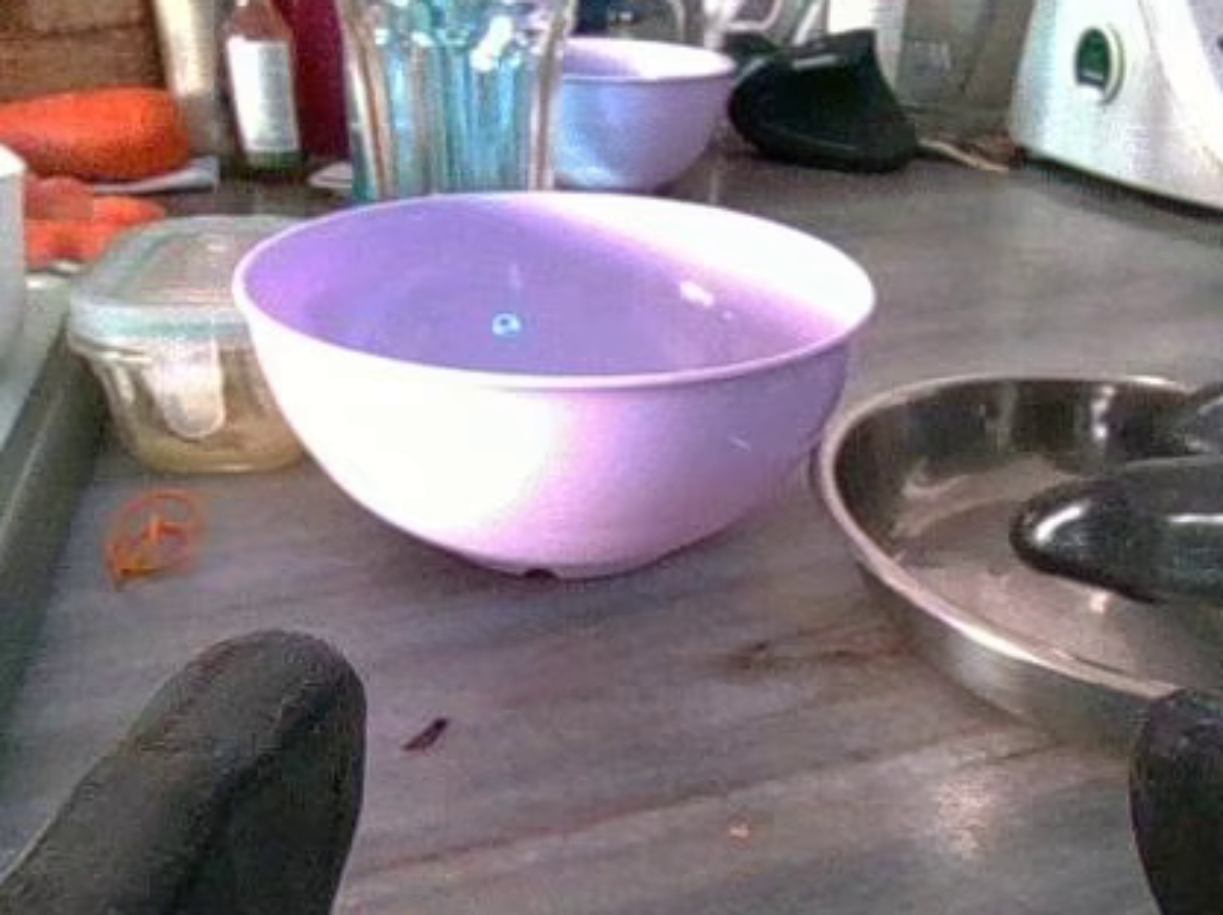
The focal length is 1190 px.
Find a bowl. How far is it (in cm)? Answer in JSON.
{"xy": [555, 382], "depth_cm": 20.3}
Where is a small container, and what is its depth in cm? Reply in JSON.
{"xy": [159, 329], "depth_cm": 27.9}
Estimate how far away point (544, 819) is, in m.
0.201
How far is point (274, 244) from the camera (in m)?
0.266
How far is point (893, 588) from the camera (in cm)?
21.6
